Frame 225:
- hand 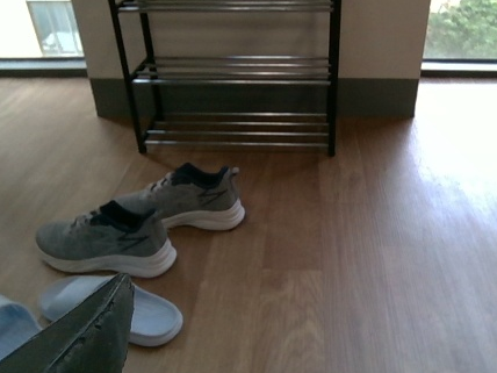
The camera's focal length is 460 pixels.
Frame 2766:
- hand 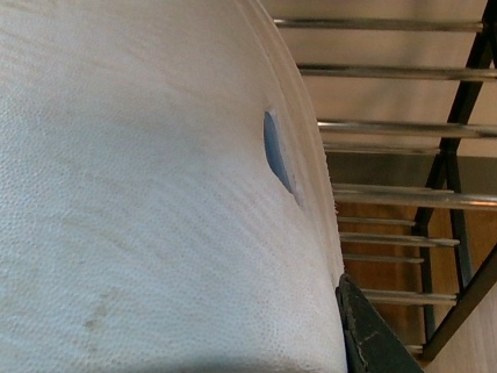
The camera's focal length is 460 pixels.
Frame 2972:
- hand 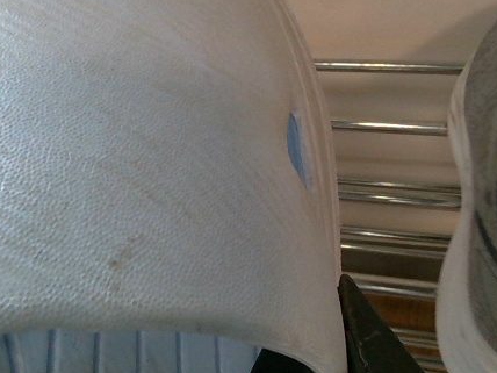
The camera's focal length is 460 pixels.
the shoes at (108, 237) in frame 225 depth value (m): 0.800
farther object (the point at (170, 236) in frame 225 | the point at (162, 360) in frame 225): point at (170, 236) in frame 225
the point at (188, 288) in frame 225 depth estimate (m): 0.786
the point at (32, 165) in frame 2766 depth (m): 0.065
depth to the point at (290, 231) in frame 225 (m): 0.899
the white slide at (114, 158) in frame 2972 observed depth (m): 0.065
